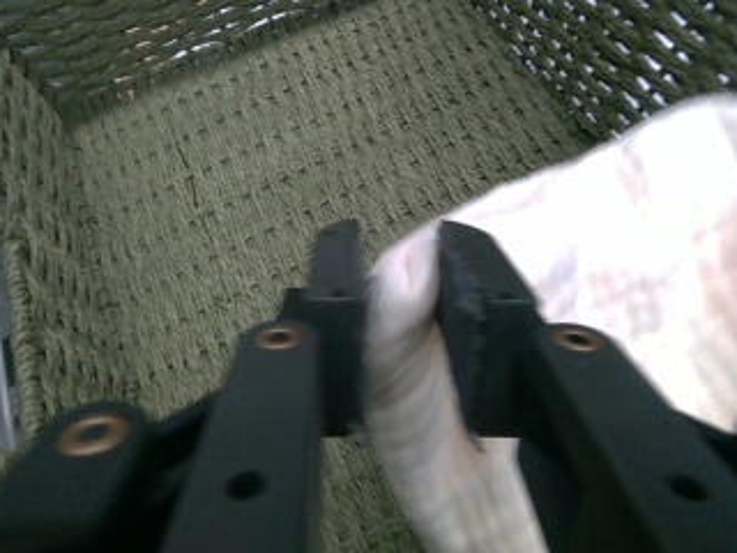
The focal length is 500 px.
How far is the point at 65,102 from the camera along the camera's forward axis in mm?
296

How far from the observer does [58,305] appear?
199 millimetres

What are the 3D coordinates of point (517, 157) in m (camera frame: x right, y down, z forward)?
(0.074, -0.060, 0.251)

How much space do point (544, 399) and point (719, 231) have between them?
0.245 feet

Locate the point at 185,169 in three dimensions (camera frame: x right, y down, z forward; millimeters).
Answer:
(-101, -59, 275)

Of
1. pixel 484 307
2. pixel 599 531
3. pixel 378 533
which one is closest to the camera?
pixel 599 531

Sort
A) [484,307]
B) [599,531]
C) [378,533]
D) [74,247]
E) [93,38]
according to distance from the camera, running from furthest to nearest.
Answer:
1. [93,38]
2. [74,247]
3. [378,533]
4. [484,307]
5. [599,531]

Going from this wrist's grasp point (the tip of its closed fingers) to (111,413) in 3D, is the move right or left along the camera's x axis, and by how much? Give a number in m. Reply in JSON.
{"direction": "left", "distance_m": 0.041}

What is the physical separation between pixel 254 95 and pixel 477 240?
0.228 m

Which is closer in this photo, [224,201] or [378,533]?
[378,533]

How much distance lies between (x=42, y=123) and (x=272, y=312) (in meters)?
0.162

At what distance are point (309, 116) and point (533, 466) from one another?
24.2cm

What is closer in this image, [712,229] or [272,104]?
[712,229]

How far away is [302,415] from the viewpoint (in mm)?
60

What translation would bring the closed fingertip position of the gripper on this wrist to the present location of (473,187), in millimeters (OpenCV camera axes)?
(42, -46, 135)

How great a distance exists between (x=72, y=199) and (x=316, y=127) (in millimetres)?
135

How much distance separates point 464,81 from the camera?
276 millimetres

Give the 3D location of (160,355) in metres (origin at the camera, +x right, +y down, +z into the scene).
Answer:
(-0.097, 0.037, 0.231)

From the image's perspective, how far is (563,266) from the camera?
0.384ft

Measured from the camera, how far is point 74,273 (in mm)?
225

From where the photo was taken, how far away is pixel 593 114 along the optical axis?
0.238 metres

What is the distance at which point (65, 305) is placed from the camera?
8.04 inches

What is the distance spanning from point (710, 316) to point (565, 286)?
0.033 m

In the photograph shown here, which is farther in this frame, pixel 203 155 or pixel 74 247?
pixel 203 155

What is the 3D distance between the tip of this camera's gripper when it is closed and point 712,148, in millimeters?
79

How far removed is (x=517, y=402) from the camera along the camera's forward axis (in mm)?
82

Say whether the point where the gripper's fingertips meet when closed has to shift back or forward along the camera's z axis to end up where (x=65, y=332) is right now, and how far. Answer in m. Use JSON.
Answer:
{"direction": "forward", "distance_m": 0.083}
